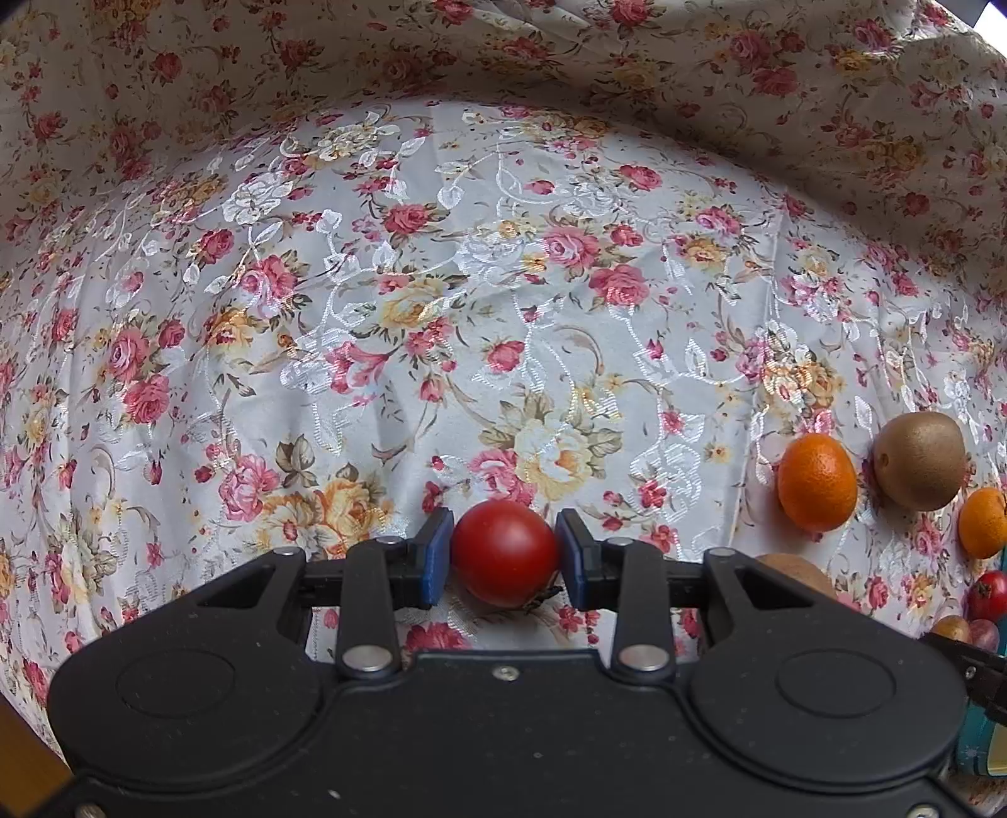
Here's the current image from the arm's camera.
Q: Assuming the axes x right, y down, z forward, what is the location of the kiwi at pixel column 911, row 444 in inches relative to the camera?
A: 7.4, 0.6, 6.2
